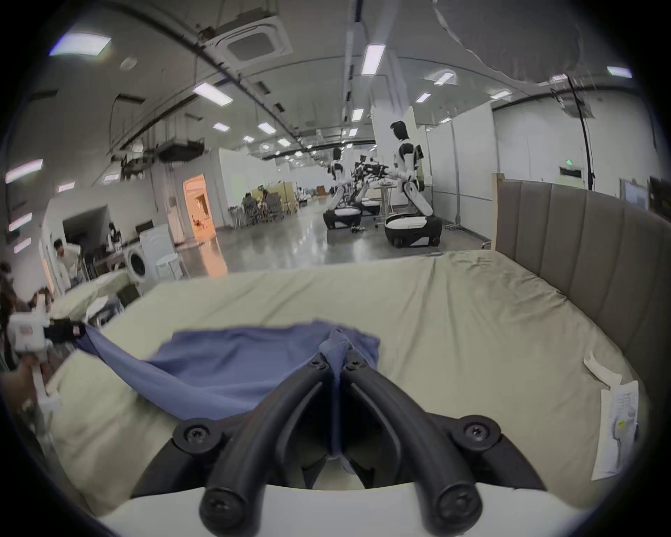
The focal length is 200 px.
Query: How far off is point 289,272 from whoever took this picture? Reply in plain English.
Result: 85.7 centimeters, roughly.
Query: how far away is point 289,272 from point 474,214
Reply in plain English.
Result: Around 279.4 centimeters, point to point.
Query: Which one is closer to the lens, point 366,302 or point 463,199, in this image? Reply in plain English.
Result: Point 366,302 is nearer.
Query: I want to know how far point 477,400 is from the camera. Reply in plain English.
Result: 22.6 centimeters from the camera.
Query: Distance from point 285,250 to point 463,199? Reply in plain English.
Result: I'd say 296.3 centimeters.
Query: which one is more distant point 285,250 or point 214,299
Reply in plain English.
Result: point 285,250
